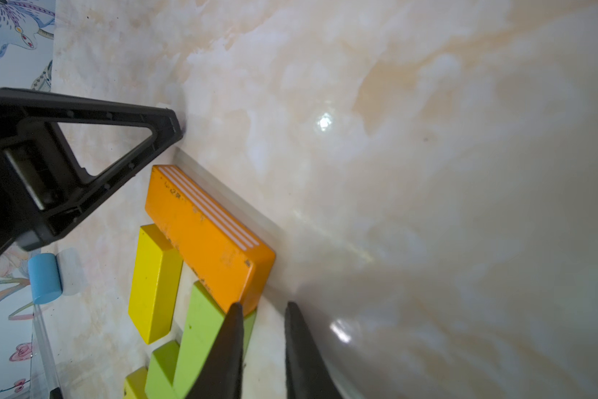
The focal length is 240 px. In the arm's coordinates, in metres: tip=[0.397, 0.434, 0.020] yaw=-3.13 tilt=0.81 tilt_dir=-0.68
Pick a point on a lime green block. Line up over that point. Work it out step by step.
Lime green block: pixel (198, 330)
Spot straight below the gripper: (280, 315)
Offset right in the image ≈ -0.034 m
Offset up in the image ≈ -0.011 m
Image right, in the arm's axes = (cos(yaw), sin(yaw)) = (cos(-3.13), sin(-3.13)) = (-1.000, -0.012)
Image up, in the arm's axes = (-sin(yaw), cos(yaw)) = (0.012, -1.000)
Move = offset right * image right + offset up * image up = -0.034 * (-1.000, -0.012) + (-0.011) * (0.012, -1.000) = (0.034, 0.011) m
New position = tip + move = (0.397, 0.434) + (0.034, 0.011) = (0.431, 0.445) m
Distance to move = sqrt(0.034^2 + 0.011^2) = 0.036 m
Lined up before the move (within 0.02 m)? 0.036 >= 0.02, so no
